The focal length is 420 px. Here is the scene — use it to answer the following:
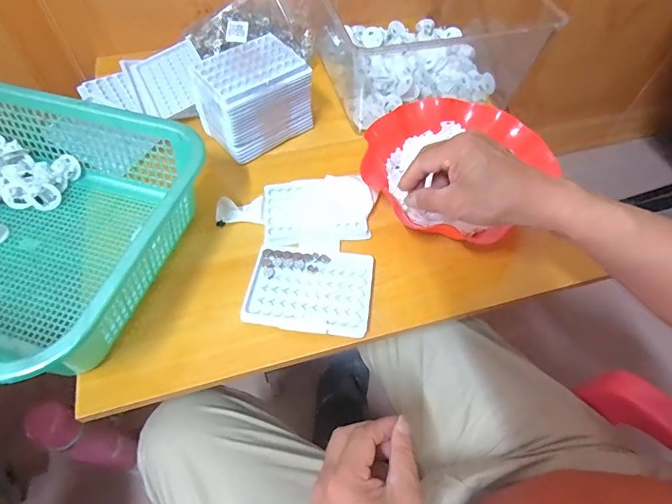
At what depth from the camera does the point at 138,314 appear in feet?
1.46

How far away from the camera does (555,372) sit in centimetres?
94.2

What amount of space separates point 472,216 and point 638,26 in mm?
1018

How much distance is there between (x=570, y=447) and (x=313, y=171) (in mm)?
440

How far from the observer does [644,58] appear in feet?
3.59

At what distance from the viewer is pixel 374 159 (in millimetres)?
512

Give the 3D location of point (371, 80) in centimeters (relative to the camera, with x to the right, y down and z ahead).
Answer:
(5.4, -26.0, 63.1)

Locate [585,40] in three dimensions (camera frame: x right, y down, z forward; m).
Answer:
(0.648, -0.548, 1.081)

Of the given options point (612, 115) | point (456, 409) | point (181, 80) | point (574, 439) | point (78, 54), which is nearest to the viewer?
point (574, 439)

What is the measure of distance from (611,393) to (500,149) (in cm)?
30.0

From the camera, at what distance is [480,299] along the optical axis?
47.0 centimetres

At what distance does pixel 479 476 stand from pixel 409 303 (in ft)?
0.59

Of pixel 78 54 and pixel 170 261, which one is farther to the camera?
pixel 78 54

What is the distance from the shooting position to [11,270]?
1.549ft

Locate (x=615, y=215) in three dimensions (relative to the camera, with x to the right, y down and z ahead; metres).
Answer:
(0.217, -0.028, 0.325)

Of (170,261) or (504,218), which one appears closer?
(504,218)

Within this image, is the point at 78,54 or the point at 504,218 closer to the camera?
the point at 504,218

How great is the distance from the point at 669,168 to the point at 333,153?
121.8 cm

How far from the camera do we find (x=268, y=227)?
50.7cm

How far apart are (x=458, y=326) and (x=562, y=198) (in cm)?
23.6

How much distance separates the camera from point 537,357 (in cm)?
95.6

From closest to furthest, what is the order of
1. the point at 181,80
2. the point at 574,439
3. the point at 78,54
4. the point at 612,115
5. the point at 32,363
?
the point at 32,363 → the point at 574,439 → the point at 181,80 → the point at 78,54 → the point at 612,115

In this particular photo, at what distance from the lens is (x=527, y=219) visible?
0.35m
